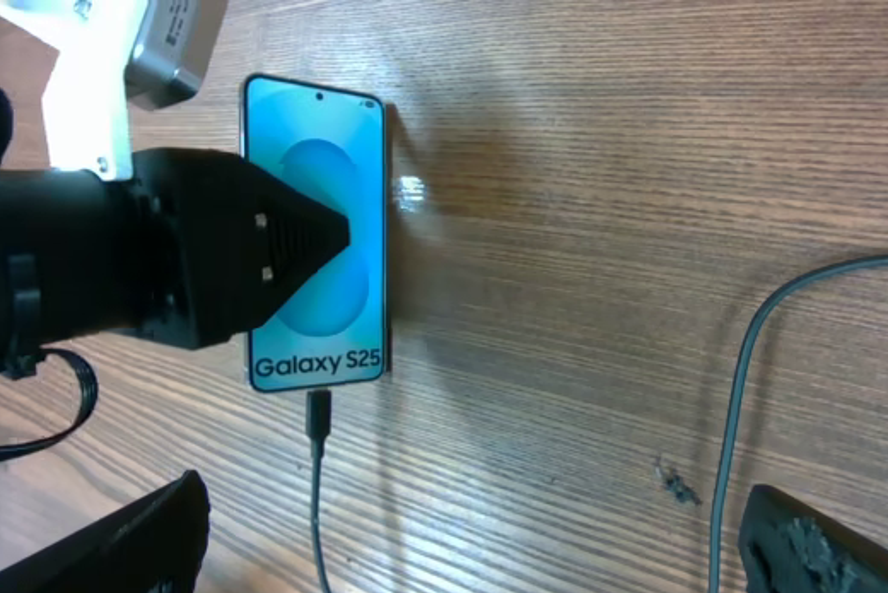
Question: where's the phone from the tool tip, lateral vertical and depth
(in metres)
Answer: Left 0.077 meters; up 0.041 meters; forward 0.195 meters

